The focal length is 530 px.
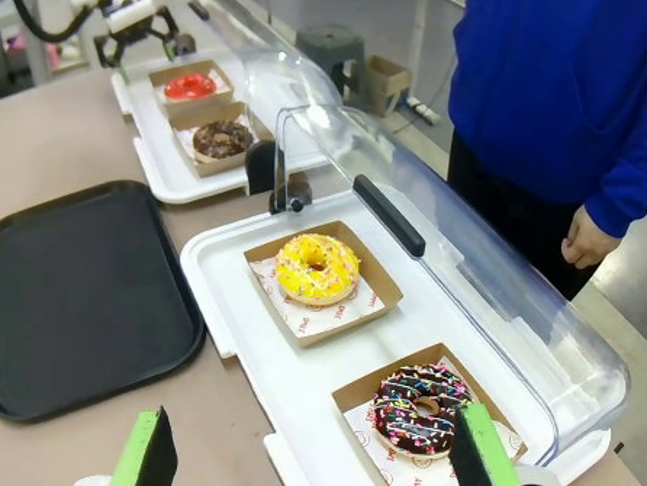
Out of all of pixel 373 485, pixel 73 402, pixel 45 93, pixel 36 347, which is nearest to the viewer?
pixel 373 485

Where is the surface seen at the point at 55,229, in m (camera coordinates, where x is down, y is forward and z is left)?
(-0.019, 0.668, 0.373)

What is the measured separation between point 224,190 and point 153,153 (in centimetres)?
17.5

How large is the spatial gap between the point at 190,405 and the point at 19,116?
738 mm

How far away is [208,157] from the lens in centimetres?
74.7

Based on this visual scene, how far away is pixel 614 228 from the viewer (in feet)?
1.959

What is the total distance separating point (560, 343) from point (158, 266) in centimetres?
46.3

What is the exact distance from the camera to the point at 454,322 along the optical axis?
564mm

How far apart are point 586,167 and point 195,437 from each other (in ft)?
1.893

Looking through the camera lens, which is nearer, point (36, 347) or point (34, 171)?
point (36, 347)

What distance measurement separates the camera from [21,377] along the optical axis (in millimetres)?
500

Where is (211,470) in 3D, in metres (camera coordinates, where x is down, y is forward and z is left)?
(0.207, 0.443, 0.104)

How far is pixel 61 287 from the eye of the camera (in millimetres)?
594

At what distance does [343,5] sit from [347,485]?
2509 millimetres

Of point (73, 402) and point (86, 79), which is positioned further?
point (86, 79)

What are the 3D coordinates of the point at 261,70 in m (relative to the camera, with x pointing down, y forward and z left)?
(-0.220, 0.644, 0.080)

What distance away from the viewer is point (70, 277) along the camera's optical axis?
0.606 meters

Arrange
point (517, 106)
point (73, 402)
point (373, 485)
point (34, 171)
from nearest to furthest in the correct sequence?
point (373, 485) → point (73, 402) → point (517, 106) → point (34, 171)

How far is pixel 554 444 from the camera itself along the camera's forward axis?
311 mm

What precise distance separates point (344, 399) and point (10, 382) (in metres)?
0.364

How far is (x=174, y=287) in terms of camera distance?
0.599 m

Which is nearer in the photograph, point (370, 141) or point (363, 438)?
point (363, 438)

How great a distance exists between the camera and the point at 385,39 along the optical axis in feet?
8.857
